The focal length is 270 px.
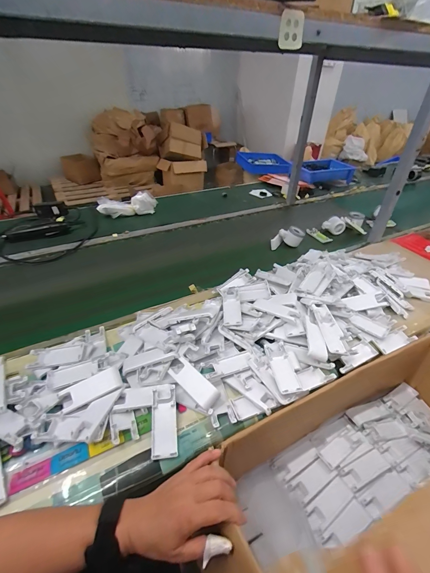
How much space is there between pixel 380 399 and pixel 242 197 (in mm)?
981

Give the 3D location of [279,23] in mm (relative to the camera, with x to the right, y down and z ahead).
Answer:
(116, -469, 489)

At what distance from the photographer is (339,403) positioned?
56.2 centimetres

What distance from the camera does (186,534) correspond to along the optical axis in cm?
30.5

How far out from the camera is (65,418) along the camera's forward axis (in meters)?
0.444

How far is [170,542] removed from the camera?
30.4 centimetres

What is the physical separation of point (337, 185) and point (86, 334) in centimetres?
147.3

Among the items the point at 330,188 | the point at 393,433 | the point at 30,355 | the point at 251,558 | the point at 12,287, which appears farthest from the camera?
the point at 330,188

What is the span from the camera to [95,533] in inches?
12.34

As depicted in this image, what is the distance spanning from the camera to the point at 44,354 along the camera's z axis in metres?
0.528

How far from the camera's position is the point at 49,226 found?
0.971 meters

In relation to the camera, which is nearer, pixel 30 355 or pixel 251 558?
pixel 251 558

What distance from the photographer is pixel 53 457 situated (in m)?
0.412

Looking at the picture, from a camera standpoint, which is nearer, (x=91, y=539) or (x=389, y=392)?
(x=91, y=539)

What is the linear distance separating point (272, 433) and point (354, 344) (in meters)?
0.267

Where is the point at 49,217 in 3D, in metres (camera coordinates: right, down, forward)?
(-0.634, -0.266, 1.051)

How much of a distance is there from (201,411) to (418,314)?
58.0cm

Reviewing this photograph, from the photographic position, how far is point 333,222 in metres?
1.034

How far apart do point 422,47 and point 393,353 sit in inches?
28.88

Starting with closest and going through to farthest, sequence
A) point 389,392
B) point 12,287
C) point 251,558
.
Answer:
point 251,558 → point 389,392 → point 12,287

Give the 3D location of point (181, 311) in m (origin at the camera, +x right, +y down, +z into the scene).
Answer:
(-0.077, 0.056, 0.623)

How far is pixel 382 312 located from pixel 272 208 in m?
0.746

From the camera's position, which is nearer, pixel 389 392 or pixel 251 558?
pixel 251 558
